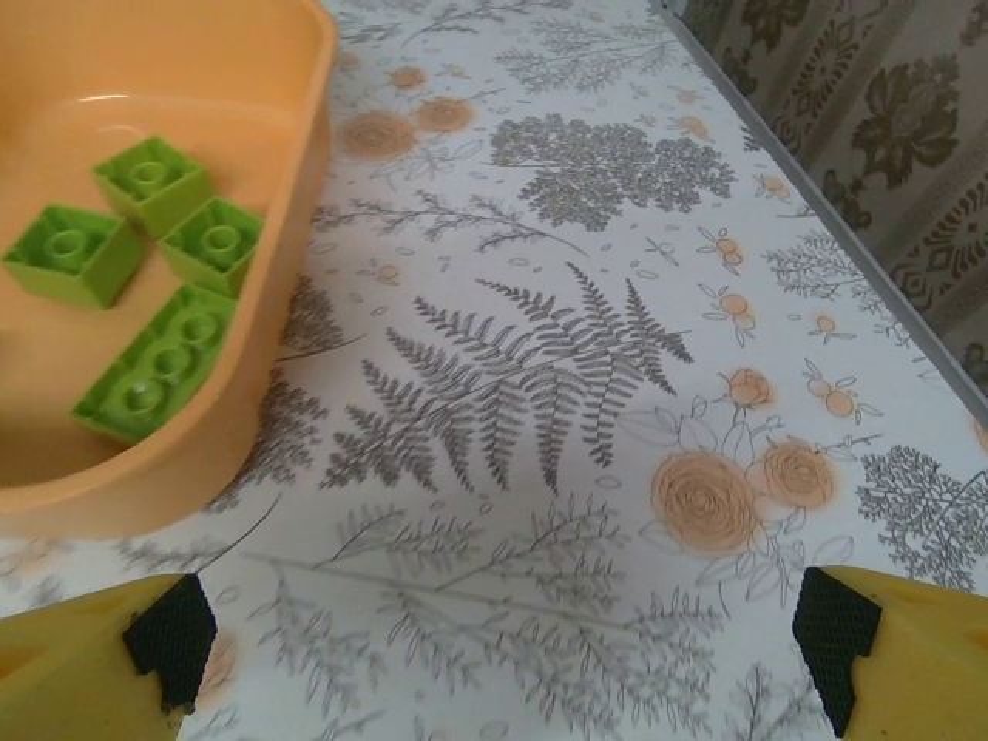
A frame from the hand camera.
In a straight line, how far is the green lego at 77,255 from the fingertips? Roughly 8.5 inches.
